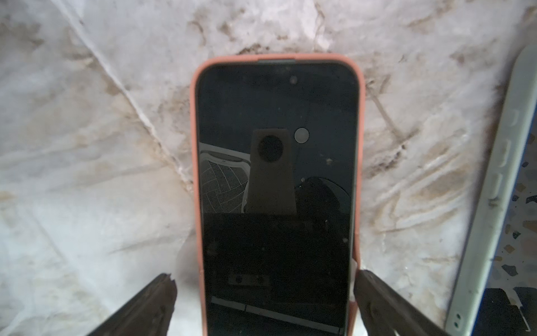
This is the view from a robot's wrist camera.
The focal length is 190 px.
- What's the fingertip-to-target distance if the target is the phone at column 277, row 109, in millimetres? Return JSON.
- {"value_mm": 78}
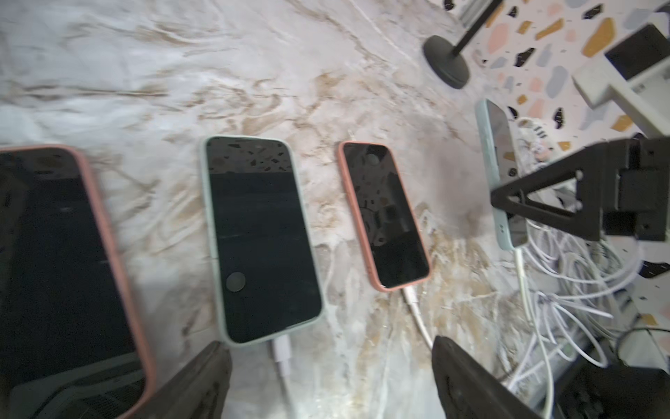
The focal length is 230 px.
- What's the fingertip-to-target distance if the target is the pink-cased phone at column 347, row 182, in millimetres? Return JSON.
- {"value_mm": 162}
